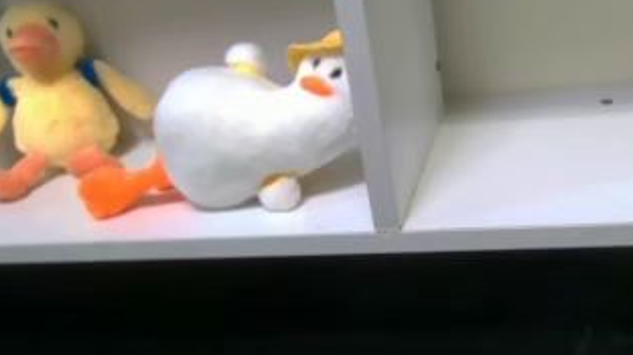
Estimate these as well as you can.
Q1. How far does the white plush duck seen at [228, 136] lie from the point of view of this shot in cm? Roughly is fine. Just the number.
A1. 35

